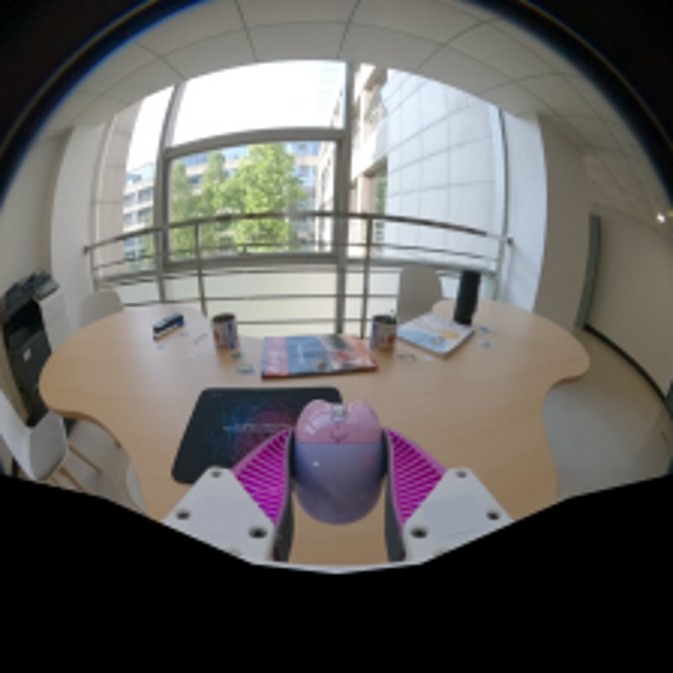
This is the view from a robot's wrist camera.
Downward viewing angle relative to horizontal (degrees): 25
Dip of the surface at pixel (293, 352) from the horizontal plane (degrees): 1
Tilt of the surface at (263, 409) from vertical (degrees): 90
